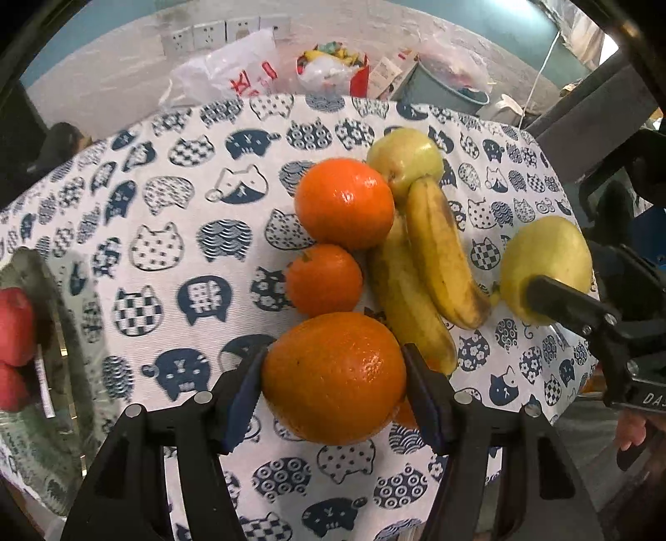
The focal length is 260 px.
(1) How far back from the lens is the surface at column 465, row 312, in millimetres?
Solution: about 166mm
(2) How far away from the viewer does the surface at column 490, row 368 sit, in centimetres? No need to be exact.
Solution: about 19cm
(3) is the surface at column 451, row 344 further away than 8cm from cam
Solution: yes
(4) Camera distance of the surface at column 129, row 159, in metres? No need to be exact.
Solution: about 0.15m
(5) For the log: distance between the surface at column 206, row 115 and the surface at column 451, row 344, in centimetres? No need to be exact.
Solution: about 28cm
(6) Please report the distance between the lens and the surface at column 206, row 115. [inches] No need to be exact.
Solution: about 7in
